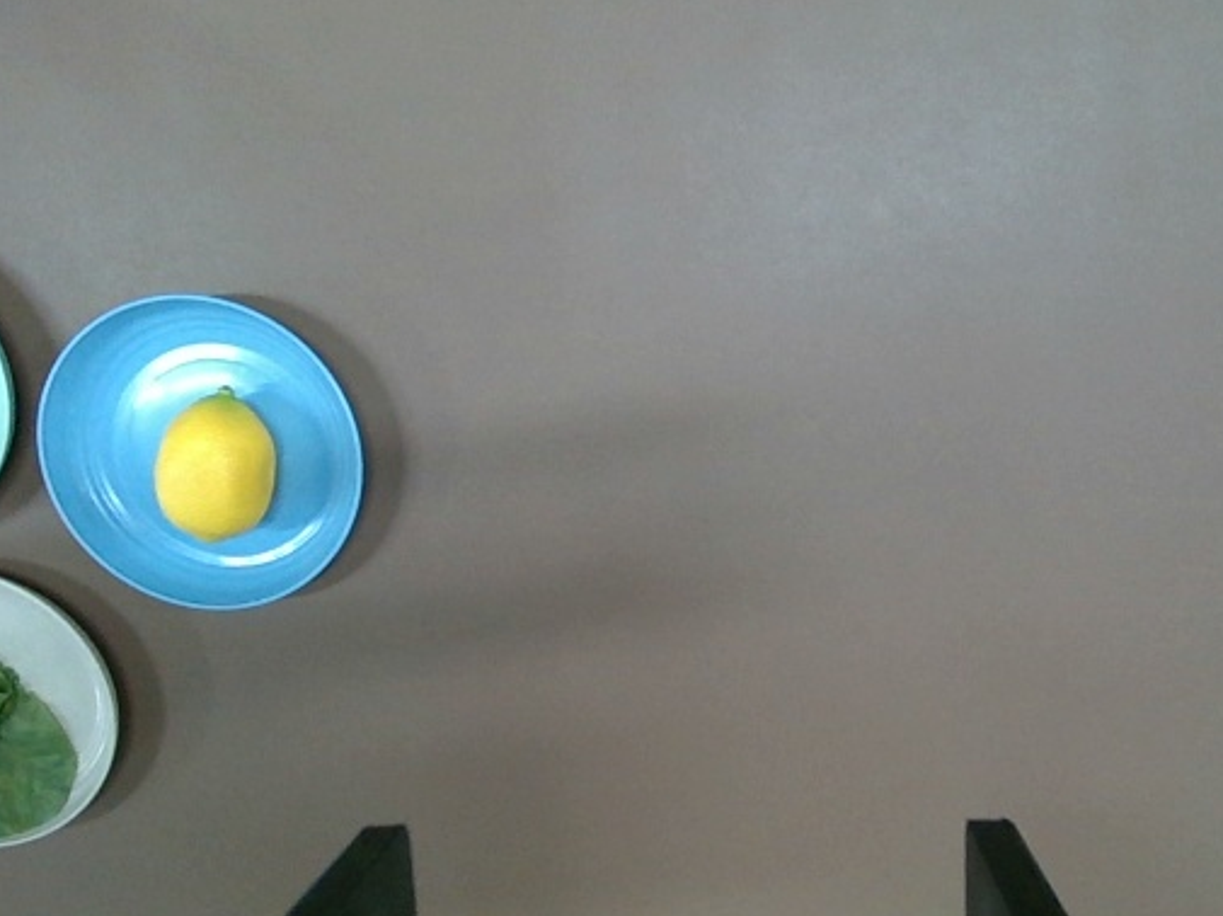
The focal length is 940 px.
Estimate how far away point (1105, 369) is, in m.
0.591
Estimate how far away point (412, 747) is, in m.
0.646
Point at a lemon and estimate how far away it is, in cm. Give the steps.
Location: (219, 466)
Endpoints: (185, 410), (246, 532)
Size in pixels = sqrt((246 - 185)^2 + (532 - 410)^2) = 136 px
True size: about 7.8 cm
Distance = focal length * true size / size in pixels = 940 * 7.8 / 136 = 53.9 cm
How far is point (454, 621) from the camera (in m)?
0.626
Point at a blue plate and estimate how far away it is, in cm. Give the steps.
Location: (95, 393)
Endpoints: (39, 453), (362, 453)
Size in pixels = 362 - 39 = 323 px
True size: about 19.7 cm
Distance = focal length * true size / size in pixels = 940 * 19.7 / 323 = 57.3 cm
